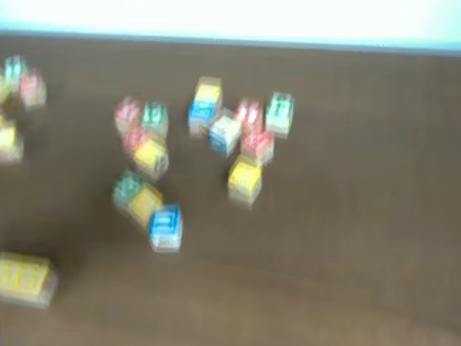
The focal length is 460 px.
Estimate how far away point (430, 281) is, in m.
0.464
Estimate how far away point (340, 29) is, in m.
0.694
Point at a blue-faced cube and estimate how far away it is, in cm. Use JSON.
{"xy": [167, 217], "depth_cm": 51.1}
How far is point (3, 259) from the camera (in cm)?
50.0
